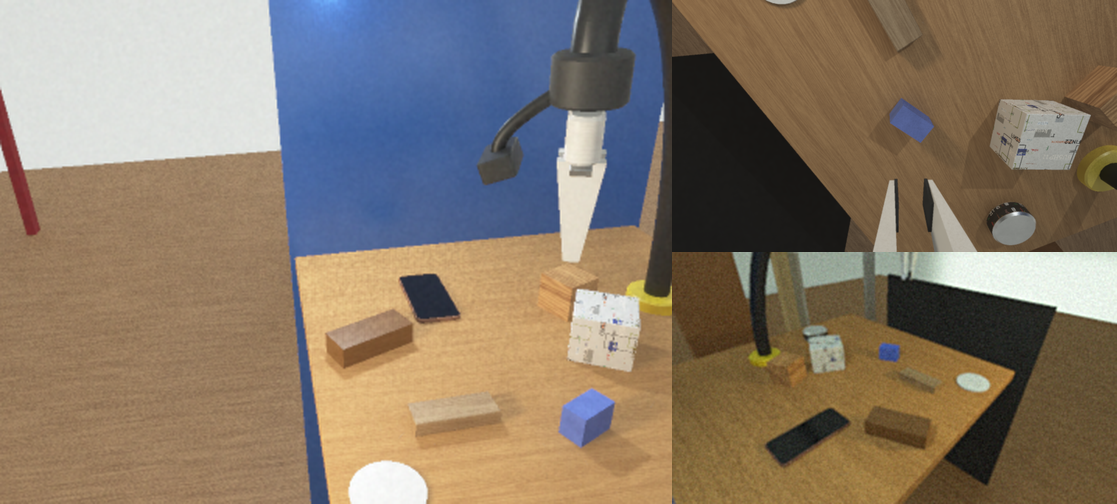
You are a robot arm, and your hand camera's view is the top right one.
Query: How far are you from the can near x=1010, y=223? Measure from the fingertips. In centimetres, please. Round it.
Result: about 40 cm
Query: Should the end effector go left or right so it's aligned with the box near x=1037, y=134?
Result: right
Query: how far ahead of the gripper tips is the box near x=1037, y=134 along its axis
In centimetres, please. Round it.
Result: about 18 cm
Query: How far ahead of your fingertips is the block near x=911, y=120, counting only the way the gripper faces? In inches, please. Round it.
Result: about 8 in
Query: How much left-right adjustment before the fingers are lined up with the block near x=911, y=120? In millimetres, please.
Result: right 20 mm
